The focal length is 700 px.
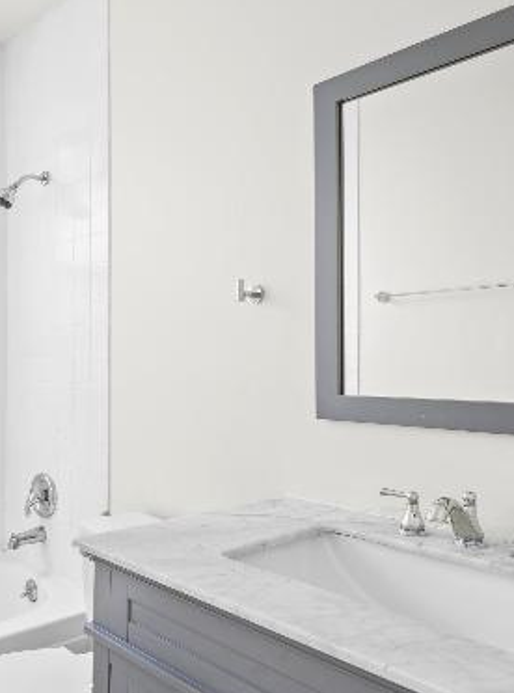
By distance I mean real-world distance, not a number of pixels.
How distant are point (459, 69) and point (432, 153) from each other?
0.16 m

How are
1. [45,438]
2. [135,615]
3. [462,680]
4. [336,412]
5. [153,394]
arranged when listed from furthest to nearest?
[45,438]
[153,394]
[336,412]
[135,615]
[462,680]

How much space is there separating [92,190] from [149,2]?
0.61 metres

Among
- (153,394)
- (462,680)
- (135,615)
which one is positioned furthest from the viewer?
(153,394)

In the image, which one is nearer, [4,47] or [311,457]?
[311,457]

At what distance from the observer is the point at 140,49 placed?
219 cm

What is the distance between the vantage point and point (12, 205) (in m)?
2.71

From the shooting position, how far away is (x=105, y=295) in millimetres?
2298

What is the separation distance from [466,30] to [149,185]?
1.03 metres

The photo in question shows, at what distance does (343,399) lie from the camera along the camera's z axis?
5.22 ft

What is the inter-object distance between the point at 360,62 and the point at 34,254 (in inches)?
61.8

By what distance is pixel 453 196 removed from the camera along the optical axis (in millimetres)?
1441

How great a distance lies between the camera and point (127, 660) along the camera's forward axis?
3.81 feet

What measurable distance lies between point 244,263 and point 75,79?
3.80 feet

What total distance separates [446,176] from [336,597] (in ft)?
2.86

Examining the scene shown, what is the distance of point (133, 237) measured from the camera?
220 centimetres

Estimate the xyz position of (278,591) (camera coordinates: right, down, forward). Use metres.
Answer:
(0.03, 0.36, 1.02)

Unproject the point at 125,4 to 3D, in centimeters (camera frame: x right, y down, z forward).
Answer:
(-43, -109, 225)

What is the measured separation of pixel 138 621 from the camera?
115 centimetres

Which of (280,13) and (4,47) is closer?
(280,13)

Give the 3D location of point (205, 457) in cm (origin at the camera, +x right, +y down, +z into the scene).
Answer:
(-15, 31, 193)

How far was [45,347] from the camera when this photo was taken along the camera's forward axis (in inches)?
103

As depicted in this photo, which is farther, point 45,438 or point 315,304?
point 45,438
